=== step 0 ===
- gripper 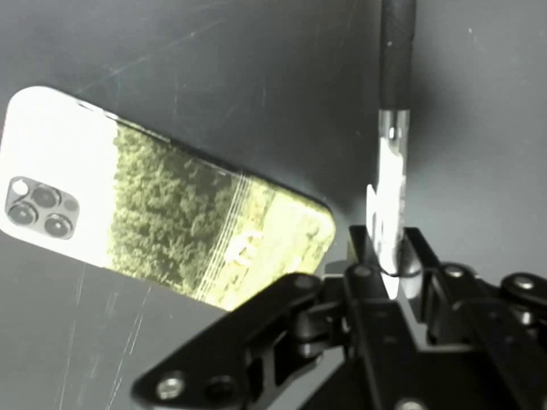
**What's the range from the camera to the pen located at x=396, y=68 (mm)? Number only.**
134

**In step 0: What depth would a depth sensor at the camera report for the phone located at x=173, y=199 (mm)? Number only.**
196

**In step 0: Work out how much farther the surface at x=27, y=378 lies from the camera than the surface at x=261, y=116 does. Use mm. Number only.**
81

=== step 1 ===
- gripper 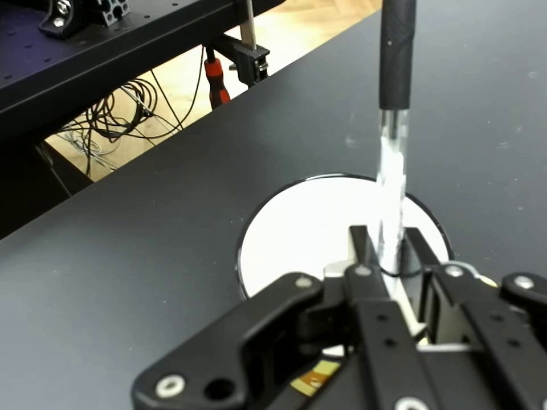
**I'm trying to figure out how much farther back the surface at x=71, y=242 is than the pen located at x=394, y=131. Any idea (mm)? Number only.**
165

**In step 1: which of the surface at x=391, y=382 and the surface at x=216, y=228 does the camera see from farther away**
surface at x=216, y=228

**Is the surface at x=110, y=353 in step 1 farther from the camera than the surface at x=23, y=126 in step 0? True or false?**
true

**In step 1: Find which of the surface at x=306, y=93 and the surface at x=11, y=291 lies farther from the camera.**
surface at x=306, y=93

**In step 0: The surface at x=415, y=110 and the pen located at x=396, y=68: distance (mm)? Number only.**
51

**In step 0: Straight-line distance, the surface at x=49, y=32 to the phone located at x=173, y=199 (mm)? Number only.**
81

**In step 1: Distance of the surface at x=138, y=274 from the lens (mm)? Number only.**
285

